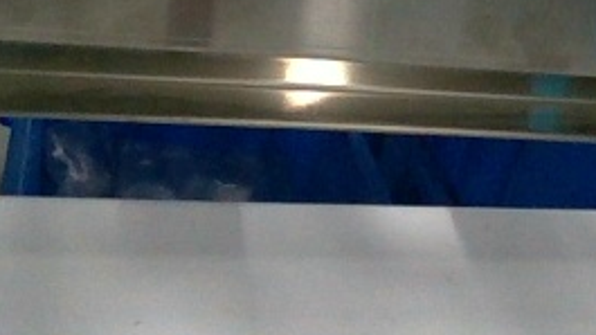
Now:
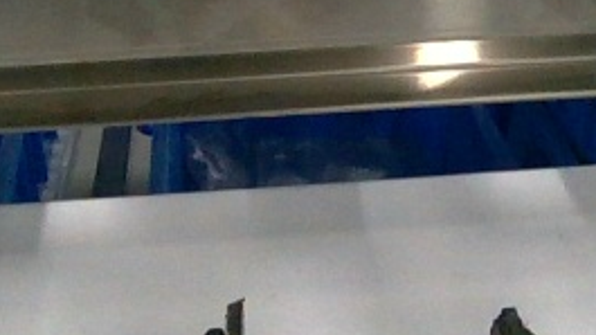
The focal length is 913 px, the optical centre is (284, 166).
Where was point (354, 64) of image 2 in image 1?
[254, 74]
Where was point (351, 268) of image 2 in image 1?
[226, 297]
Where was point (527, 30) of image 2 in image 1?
[442, 59]
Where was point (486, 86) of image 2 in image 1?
[392, 114]
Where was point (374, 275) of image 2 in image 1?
[250, 306]
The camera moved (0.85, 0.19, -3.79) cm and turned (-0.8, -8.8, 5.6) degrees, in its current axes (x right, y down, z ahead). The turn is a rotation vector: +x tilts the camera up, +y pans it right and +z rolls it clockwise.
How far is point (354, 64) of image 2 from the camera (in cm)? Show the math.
Same point in image 1: (254, 74)
Lens distortion: small
Without the rotation = (254, 74) rotated by (0.8, 8.8, -5.6) degrees = (385, 57)
Parallax in x = 385 - 354 = 31 px
Pixels from centre = 385 - 284 = 101 px
Depth = (focal length * move right - pixels from centre * move ahead) / parallax = (913 * 0.85 - 101 * (-3.79)) / 31 = (776.05 - (-382.79)) / 31 = 1158.84 / 31 = 37.4 cm
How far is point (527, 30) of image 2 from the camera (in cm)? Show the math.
Same point in image 1: (442, 59)
Lens distortion: small
Without the rotation = (442, 59) rotated by (0.8, 8.8, -5.6) degrees = (579, 19)
Parallax in x = 579 - 527 = 52 px
Pixels from centre = 579 - 284 = 295 px
Depth = (focal length * move right - pixels from centre * move ahead) / parallax = (913 * 0.85 - 295 * (-3.79)) / 52 = (776.05 - (-1118.05)) / 52 = 1894.1 / 52 = 36.4 cm
